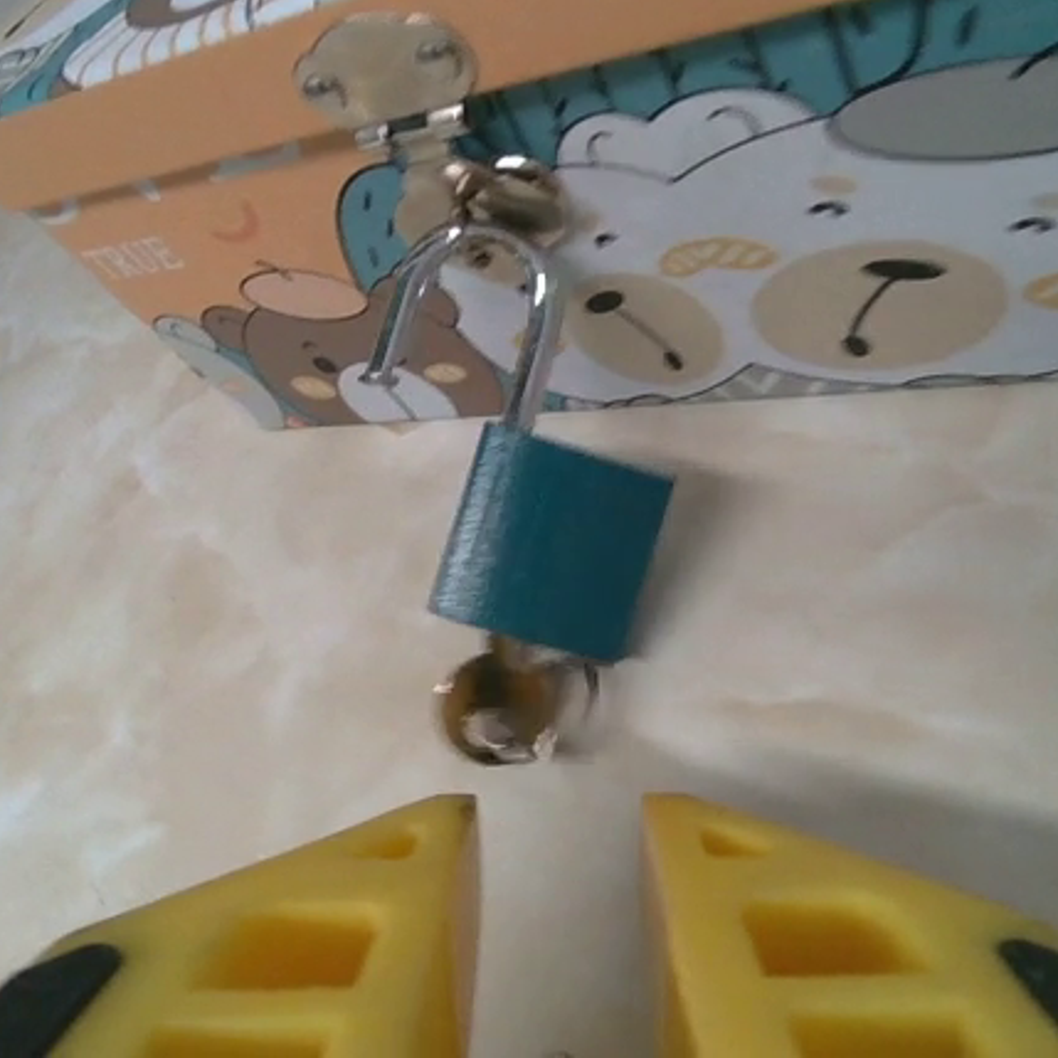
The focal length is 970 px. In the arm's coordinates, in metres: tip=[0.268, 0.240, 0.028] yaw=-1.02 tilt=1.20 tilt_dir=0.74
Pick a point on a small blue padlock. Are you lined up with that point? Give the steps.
Small blue padlock: pixel (551, 546)
Going straight down, the gripper lands at: (634, 896)
Offset right in the image ~ 0.000 m
Offset up in the image ~ 0.035 m
Image right, in the arm's axes = (cos(yaw), sin(yaw)) = (cos(-1.02), sin(-1.02)) = (0.523, -0.852)
Image up, in the arm's axes = (-sin(yaw), cos(yaw)) = (0.852, 0.523)
Move = offset right * image right + offset up * image up = 0.000 * (0.523, -0.852) + 0.035 * (0.852, 0.523) = (0.030, 0.018) m
Target = tip + move = (0.268, 0.240) + (0.030, 0.018) = (0.298, 0.258) m
Length of the move = sqrt(0.030**2 + 0.018**2) = 0.035 m
Lined up (within 0.02 m)? 0.035 >= 0.02, so no
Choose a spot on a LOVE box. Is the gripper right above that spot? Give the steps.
LOVE box: pixel (926, 245)
Going straight down, the gripper lands at: (634, 896)
Offset right in the image ~ 0.050 m
Offset up in the image ~ 0.055 m
Image right, in the arm's axes = (cos(yaw), sin(yaw)) = (cos(-1.02), sin(-1.02)) = (0.523, -0.852)
Image up, in the arm's axes = (-sin(yaw), cos(yaw)) = (0.852, 0.523)
Move = offset right * image right + offset up * image up = 0.050 * (0.523, -0.852) + 0.055 * (0.852, 0.523) = (0.073, -0.014) m
Target = tip + move = (0.268, 0.240) + (0.073, -0.014) = (0.341, 0.226) m
Length of the move = sqrt(0.073**2 + (-0.014)**2) = 0.074 m
Lined up (within 0.02 m)? 0.074 >= 0.02, so no
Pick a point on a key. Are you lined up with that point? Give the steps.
Key: pixel (506, 706)
Going straight down, the gripper lands at: (634, 896)
Offset right in the image ~ -0.012 m
Offset up in the image ~ 0.023 m
Image right, in the arm's axes = (cos(yaw), sin(yaw)) = (cos(-1.02), sin(-1.02)) = (0.523, -0.852)
Image up, in the arm's axes = (-sin(yaw), cos(yaw)) = (0.852, 0.523)
Move = offset right * image right + offset up * image up = -0.012 * (0.523, -0.852) + 0.023 * (0.852, 0.523) = (0.013, 0.022) m
Target = tip + move = (0.268, 0.240) + (0.013, 0.022) = (0.281, 0.262) m
Length of the move = sqrt(0.013**2 + 0.022**2) = 0.026 m
Lined up (within 0.02 m)? 0.026 >= 0.02, so no
